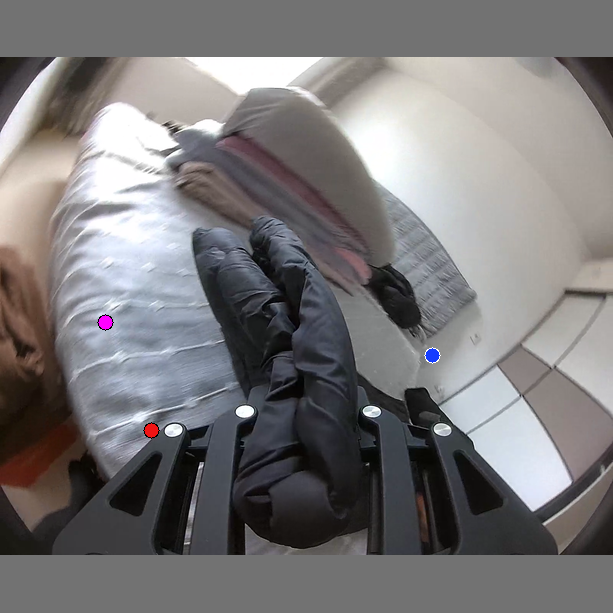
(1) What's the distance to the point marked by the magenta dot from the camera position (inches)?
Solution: 7.8 inches
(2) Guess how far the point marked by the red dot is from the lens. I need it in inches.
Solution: 6.9 inches
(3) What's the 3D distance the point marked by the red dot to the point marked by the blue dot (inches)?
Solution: 92.4 inches
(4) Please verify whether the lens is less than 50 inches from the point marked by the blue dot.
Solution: No
